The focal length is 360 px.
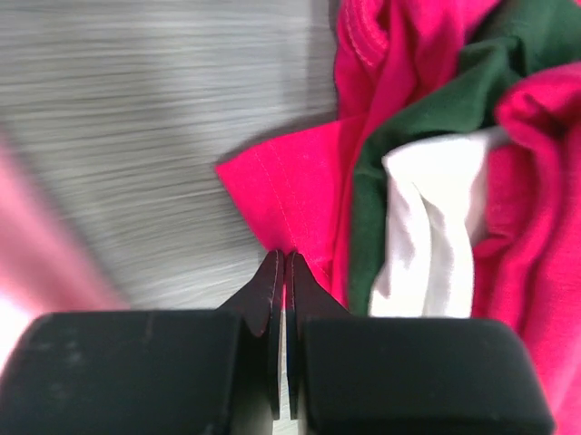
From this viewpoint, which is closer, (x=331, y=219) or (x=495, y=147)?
(x=495, y=147)

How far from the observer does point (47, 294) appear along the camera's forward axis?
122 mm

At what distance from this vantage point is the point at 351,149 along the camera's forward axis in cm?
13.6

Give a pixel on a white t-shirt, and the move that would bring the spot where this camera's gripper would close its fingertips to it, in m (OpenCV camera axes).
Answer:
(422,244), offset (0.048, -0.009, -0.027)

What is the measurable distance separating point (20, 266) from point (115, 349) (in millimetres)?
111

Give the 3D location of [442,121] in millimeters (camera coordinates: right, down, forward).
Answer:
(49, -31, 115)

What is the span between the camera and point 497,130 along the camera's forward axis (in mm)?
120

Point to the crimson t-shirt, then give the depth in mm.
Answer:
[290, 194], 136 mm

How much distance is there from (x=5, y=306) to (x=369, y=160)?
0.132m

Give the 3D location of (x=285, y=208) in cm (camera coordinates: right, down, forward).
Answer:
(-0.2, -0.3, 13.8)

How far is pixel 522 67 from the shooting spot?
12.0 centimetres

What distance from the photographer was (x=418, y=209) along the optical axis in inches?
4.77

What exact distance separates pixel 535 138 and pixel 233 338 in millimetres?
121

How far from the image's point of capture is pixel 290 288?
10.2 cm

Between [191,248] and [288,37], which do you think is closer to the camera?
[288,37]

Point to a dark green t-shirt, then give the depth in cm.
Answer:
(428, 100), 11.7 cm

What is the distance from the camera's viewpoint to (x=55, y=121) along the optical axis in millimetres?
111

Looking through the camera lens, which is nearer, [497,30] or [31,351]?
[31,351]

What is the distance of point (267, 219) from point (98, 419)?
0.363ft

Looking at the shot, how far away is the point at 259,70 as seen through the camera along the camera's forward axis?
12.6 cm
